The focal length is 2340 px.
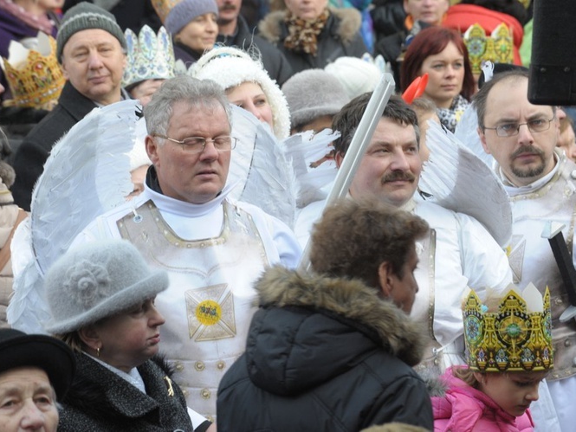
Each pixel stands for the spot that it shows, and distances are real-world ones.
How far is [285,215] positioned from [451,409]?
2.01 metres

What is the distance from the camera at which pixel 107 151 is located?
9.99 meters

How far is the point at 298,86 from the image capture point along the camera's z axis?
45.2 ft

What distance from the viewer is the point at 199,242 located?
936 cm

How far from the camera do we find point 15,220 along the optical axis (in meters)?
10.8

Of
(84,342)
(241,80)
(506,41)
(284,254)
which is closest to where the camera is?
(84,342)

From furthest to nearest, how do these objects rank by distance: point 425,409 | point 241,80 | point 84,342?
point 241,80
point 84,342
point 425,409

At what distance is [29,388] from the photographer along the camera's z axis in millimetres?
7310

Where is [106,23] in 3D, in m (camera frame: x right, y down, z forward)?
(-1.05, -1.11, 13.54)

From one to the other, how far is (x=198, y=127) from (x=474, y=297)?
4.34ft

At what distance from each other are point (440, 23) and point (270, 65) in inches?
124

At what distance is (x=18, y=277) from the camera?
9.40 m

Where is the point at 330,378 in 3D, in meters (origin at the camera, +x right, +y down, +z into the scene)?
(0.12, 0.46, 6.61)

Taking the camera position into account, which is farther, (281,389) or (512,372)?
(512,372)

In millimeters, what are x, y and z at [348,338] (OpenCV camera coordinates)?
(171, 344, 6575)

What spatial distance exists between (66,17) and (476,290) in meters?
4.34

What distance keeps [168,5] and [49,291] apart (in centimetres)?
785

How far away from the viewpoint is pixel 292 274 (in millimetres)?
6922

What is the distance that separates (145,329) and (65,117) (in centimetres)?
496

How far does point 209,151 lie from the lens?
9.31 metres

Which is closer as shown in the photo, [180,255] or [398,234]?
[398,234]

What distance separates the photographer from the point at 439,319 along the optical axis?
32.3ft

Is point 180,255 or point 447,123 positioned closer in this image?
point 180,255
